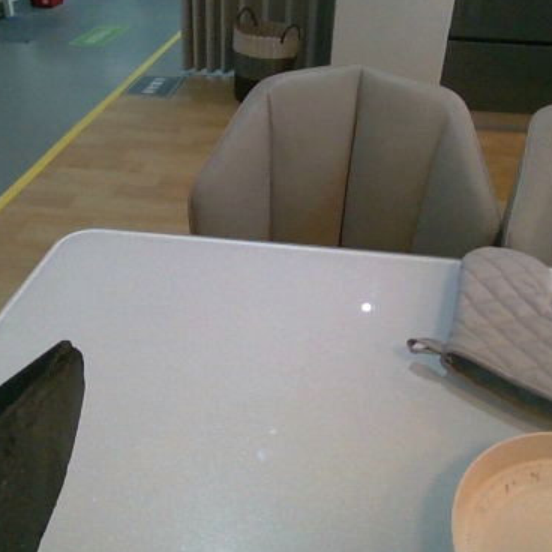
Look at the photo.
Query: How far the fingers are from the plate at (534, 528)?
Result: 17.0 inches
